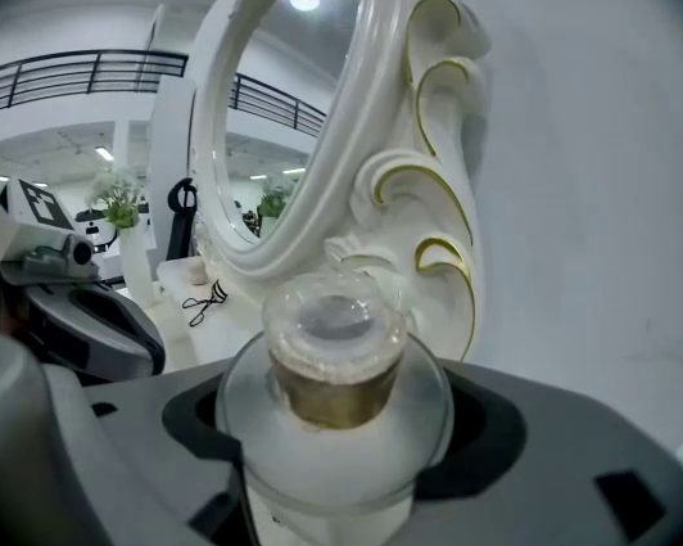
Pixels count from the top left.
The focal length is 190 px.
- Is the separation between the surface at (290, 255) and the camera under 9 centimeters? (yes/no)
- no
